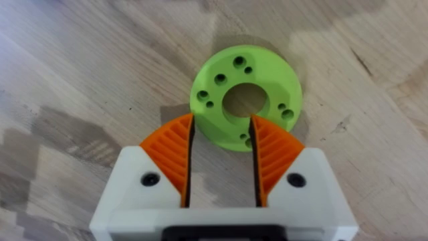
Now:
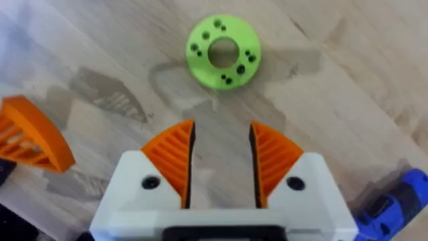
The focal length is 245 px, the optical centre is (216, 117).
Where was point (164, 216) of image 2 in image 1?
on the gripper
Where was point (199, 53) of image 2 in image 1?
[209, 104]
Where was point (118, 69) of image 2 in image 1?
[95, 112]
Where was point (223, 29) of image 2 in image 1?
[247, 70]
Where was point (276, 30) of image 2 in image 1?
[327, 67]
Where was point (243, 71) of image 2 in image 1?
hidden
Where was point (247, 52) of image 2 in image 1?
[280, 105]
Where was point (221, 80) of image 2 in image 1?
[238, 140]
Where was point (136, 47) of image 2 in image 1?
[119, 85]
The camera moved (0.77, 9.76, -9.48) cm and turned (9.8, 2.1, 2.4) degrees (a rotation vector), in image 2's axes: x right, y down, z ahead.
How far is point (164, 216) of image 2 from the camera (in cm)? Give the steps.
Same point in image 1: it moves with the camera, so can't triangulate
Depth ≈ 11.5 cm
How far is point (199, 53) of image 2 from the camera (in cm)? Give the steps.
Same point in image 1: (209, 104)
Lens distortion: small
With the camera's turn undone = (209, 104) rotated by (-9.8, -2.1, -2.4) degrees = (200, 147)
Disparity in y = 147 - 53 = 94 px
Pixels from centre = 147 - 117 = 30 px
Depth = (focal length × move down - pixels from centre × move ahead) / disparity = (245 × 9.76 - 30 × (-9.48)) / 94 = (2391.2 - (-284.4)) / 94 = 2675.6 / 94 = 28.5 cm
